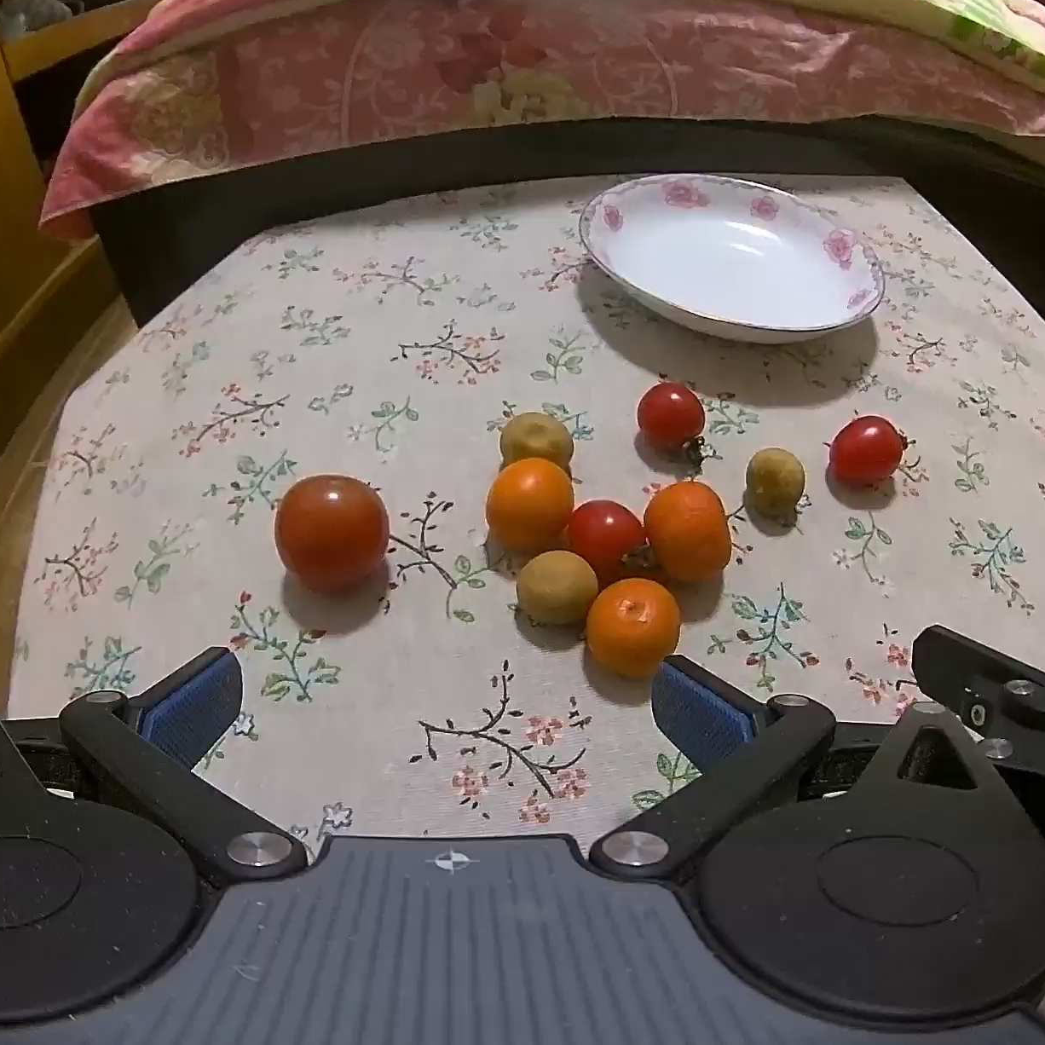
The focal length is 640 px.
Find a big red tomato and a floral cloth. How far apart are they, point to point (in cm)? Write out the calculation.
Big red tomato: pixel (331, 527), depth ≈ 20.7 cm
Floral cloth: pixel (374, 346), depth ≈ 32.0 cm
Difference in the image plane ≈ 9.1 cm
Depth difference = 32.0 - 20.7 = 11.3 cm
Straight-line distance = √(difference in the image plane² + depth difference²) = √(9.1² + 11.3²) = 14.5 cm
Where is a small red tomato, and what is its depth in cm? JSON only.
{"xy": [867, 450], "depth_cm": 21.9}
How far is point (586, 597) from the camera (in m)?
0.203
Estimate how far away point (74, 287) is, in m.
0.817
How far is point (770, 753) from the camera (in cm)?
7.5
